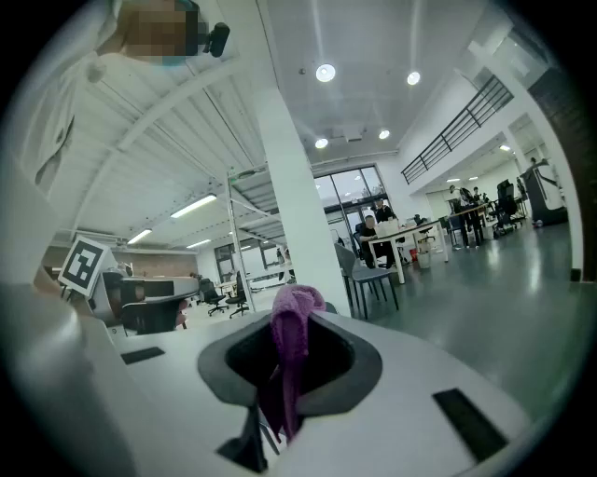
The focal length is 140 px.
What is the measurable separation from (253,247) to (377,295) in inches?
195.84

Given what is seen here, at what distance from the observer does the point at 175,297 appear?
0.135 metres

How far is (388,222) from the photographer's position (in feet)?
5.785

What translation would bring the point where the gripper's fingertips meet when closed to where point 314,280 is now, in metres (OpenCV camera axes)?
(0.111, 0.158, 0.631)

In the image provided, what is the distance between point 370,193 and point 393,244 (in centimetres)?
487.7

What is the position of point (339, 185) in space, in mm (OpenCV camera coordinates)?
(1904, -2445, 5782)

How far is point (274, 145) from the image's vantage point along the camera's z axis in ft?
2.749

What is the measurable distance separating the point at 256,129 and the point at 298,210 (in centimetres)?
167.6

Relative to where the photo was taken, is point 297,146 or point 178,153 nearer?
point 297,146

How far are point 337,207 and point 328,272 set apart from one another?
17.957 ft

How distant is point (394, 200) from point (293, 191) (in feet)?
21.056

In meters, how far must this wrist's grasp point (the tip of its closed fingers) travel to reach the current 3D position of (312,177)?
0.806

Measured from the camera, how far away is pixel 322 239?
29.38 inches

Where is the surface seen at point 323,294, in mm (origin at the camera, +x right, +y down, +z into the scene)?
(149, 286, 722)

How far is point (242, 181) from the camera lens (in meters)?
1.156

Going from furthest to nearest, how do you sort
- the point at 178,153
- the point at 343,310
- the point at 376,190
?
the point at 376,190
the point at 178,153
the point at 343,310

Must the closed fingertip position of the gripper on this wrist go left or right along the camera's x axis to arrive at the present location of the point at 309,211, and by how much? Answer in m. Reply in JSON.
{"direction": "right", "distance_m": 0.083}

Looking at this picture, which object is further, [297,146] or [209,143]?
[209,143]

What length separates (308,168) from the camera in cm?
78.7

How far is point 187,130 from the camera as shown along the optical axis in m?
1.223

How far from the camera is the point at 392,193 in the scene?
5.334 m

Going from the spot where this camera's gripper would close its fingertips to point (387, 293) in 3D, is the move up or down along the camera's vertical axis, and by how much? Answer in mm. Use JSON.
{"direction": "down", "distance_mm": 607}

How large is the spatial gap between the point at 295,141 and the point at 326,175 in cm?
568.9

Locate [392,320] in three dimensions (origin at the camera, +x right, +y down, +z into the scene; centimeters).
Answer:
(82.4, 67.6, 97.1)

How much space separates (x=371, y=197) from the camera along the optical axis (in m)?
5.572

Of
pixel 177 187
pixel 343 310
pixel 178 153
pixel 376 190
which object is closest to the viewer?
pixel 343 310

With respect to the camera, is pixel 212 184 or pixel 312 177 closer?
pixel 312 177
